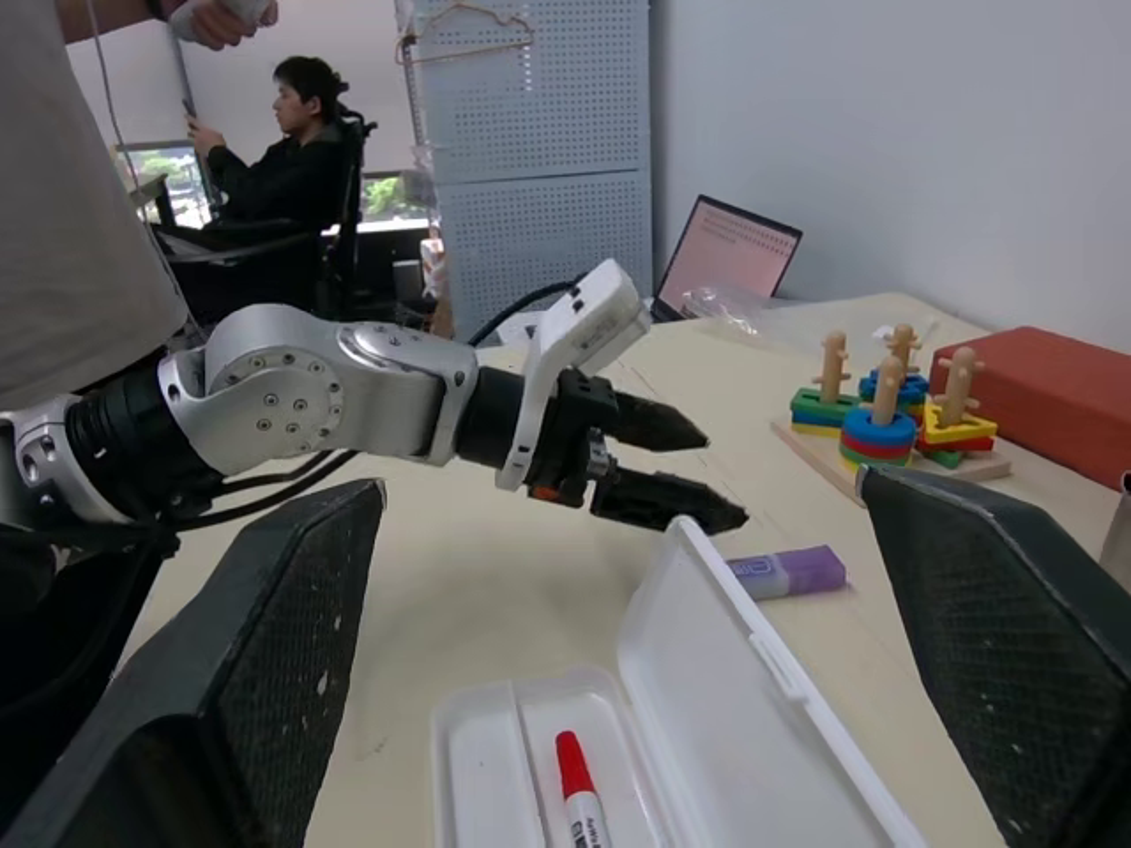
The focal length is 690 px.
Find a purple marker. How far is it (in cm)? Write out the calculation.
Pixel: (787, 571)
Edges: (784, 552), (791, 596)
Apparent size = √((791 - 784)² + (596 - 552)²) = 45 px
Real size ≈ 2.5 cm
Depth = focal length × real size / apparent size = 690 × 2.5 / 45 = 38.3 cm
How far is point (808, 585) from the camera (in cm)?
39.2
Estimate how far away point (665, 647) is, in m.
0.303
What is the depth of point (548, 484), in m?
0.340
